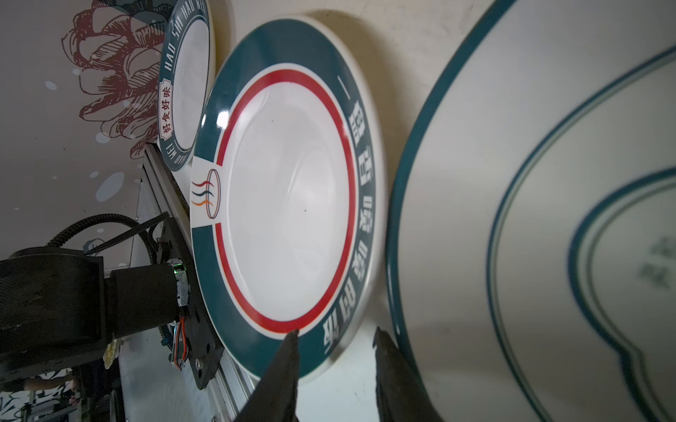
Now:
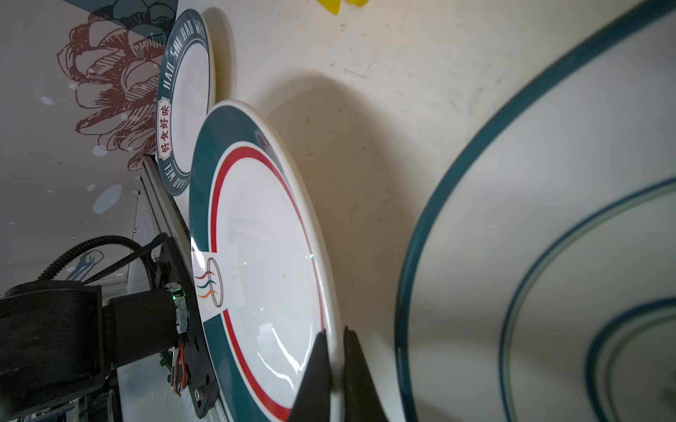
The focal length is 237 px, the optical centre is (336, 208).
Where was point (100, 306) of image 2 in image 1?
[102, 276]
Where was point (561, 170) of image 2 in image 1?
[546, 56]
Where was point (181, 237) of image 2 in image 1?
[181, 214]
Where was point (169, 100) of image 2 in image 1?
[170, 82]
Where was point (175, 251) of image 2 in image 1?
[176, 229]
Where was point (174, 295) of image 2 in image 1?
[175, 270]
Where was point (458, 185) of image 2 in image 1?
[449, 90]
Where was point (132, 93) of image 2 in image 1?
[134, 80]
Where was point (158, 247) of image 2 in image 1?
[160, 227]
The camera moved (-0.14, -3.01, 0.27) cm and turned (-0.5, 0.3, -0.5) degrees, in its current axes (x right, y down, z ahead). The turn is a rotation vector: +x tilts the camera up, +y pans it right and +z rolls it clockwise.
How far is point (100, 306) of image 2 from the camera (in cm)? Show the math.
In image 1: (102, 276)
Lens distortion: small
Without the rotation = (102, 276) rotated by (0.5, -0.3, 0.5) degrees = (100, 272)
Parallax in y = 272 − 306 = -34 px
Pixels from centre = 272 − 208 = 64 px
Depth = (focal length × move down − pixels from centre × move ahead) ÷ parallax = (237 × (-3.01) − 64 × 0.27) ÷ (-34) = (-713.37 − 17.28) ÷ (-34) = -730.65 ÷ (-34) = 21.5 cm
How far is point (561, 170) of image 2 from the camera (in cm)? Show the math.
In image 1: (546, 56)
Lens distortion: small, but non-square pixels can throw off triangulation
Depth ≈ 6.3 cm
